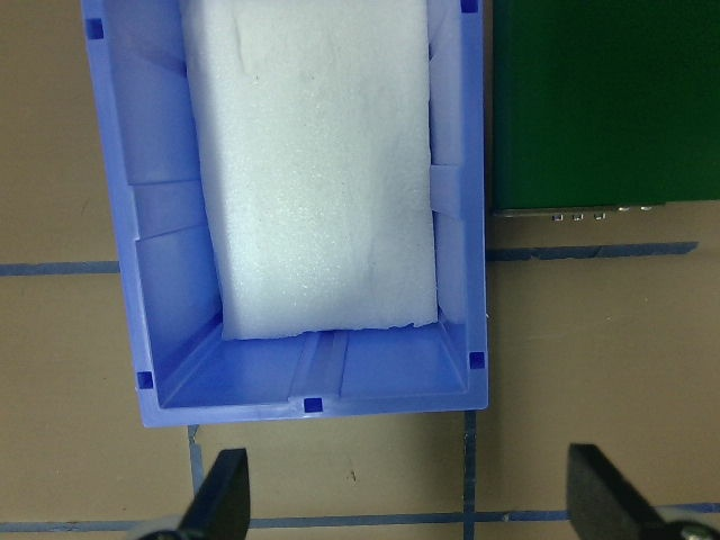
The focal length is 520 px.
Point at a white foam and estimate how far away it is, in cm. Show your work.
Pixel: (308, 89)
Edge pixels: (202, 169), (429, 161)
Size in pixels = √((429 − 202)² + (169 − 161)²) = 227 px
True size ≈ 16.7 cm
Distance from the camera = focal length × true size ÷ size in pixels = 520 × 16.7 ÷ 227 = 38.3 cm
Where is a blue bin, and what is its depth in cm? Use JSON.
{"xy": [198, 377], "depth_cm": 35.2}
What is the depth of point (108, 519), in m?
0.481
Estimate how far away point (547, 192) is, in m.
0.352
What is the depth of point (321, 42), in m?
0.367
